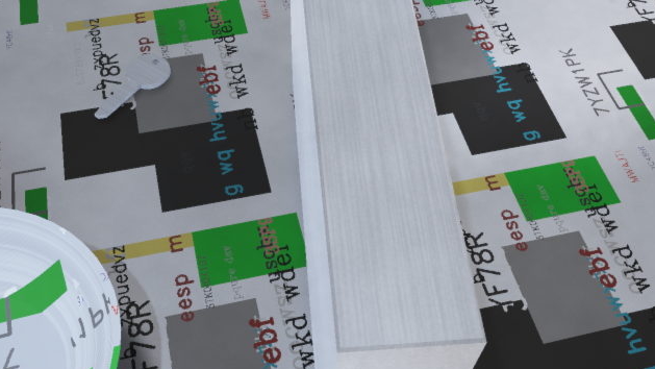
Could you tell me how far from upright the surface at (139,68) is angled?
90°
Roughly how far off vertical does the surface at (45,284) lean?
45°
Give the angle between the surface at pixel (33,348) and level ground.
0°
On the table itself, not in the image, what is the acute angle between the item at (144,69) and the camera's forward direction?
32°
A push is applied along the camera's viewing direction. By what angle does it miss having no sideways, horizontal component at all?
37°
